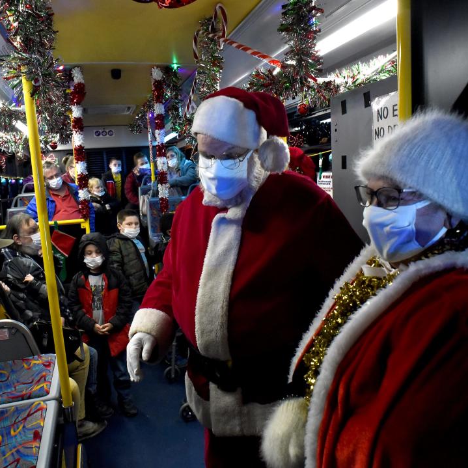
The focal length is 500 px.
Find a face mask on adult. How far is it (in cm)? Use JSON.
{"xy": [396, 231], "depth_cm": 115.0}
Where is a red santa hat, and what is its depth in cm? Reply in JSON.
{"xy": [247, 123], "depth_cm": 164.4}
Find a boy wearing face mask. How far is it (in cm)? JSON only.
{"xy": [103, 316], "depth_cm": 317.4}
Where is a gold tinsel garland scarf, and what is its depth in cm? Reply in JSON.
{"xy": [341, 316], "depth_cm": 122.3}
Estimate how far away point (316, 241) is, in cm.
156.1
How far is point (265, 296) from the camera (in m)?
1.536
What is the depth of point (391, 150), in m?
1.122
